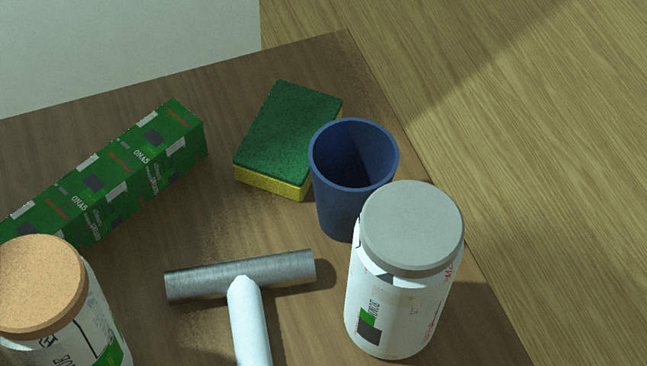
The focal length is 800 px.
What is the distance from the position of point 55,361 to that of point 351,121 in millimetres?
263

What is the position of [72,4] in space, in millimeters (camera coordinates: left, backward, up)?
(323, -1025, 230)

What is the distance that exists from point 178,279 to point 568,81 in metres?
1.600

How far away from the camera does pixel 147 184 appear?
2.062ft

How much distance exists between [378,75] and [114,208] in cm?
141.5

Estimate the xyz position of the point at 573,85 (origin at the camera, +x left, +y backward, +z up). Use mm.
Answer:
(-619, -1970, 243)

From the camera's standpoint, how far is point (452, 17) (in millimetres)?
2086

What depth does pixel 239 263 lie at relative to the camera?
1.936 ft

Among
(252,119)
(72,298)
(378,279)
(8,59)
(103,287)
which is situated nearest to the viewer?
(72,298)

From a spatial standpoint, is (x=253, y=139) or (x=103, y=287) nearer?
(x=103, y=287)

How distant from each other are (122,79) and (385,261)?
803 mm

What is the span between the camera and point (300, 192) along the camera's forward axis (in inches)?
25.11

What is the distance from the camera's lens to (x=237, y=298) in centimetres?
57.6

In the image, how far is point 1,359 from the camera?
0.570 meters

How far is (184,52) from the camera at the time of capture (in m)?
1.171

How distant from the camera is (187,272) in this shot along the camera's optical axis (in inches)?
23.00

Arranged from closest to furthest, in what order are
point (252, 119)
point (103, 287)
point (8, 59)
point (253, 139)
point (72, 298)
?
1. point (72, 298)
2. point (103, 287)
3. point (253, 139)
4. point (252, 119)
5. point (8, 59)

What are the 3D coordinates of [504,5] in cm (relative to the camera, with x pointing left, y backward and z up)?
(-48.2, -211.5, 47.2)

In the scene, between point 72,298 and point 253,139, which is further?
point 253,139

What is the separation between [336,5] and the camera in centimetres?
209.5

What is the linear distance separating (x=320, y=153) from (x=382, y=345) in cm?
14.7

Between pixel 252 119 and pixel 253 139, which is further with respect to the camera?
pixel 252 119

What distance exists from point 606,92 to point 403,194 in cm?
162.4
